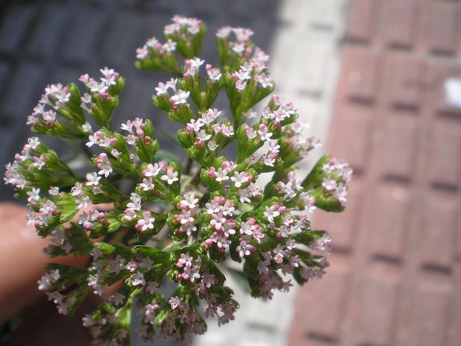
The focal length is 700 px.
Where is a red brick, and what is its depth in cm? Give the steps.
Location: (389, 220)
Endpoints: (385, 255), (394, 183)
Span in the image = √((394 − 385)² + (255 − 183)²) = 73 px
Real span ≈ 7.0 cm
Depth = focal length × real span / span in the image = 700 × 7.0 / 73 = 67.1 cm
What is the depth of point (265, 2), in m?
0.740
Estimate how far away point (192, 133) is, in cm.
42.0
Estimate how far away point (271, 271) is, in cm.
42.3
